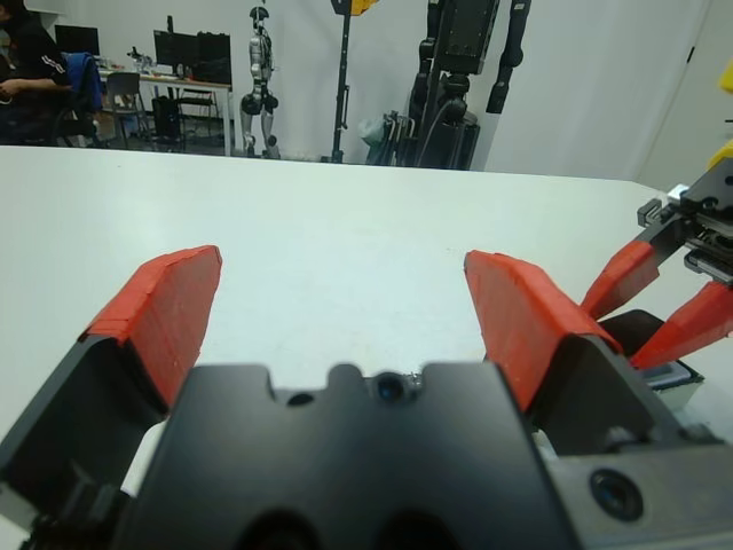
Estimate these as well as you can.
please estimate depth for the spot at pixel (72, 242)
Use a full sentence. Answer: The spot at pixel (72, 242) has a depth from the camera of 31.5 centimetres.
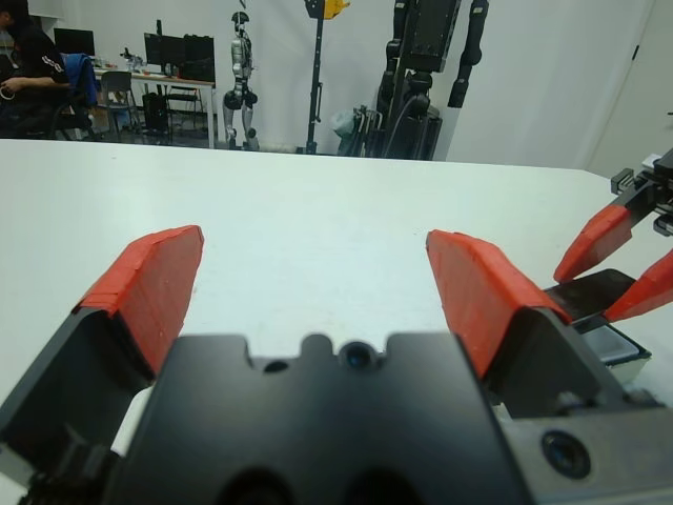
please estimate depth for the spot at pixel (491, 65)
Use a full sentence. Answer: The spot at pixel (491, 65) has a depth from the camera of 232.9 centimetres.
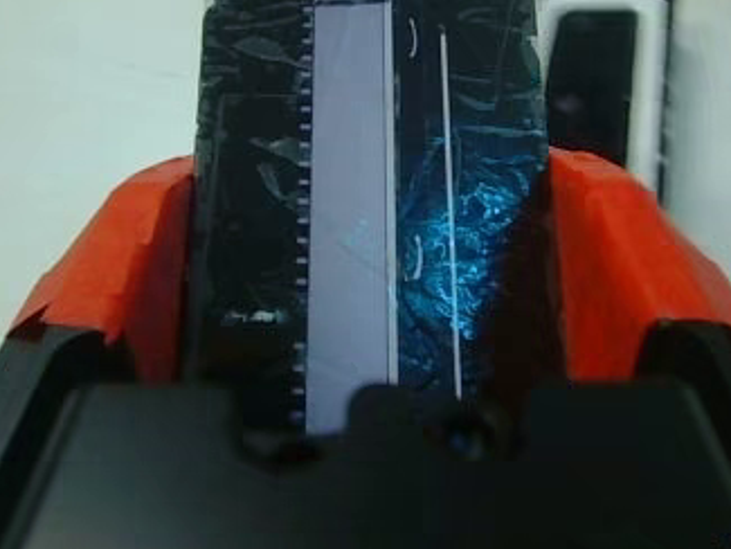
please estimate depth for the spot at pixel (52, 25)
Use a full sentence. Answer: The spot at pixel (52, 25) has a depth from the camera of 32.9 centimetres.
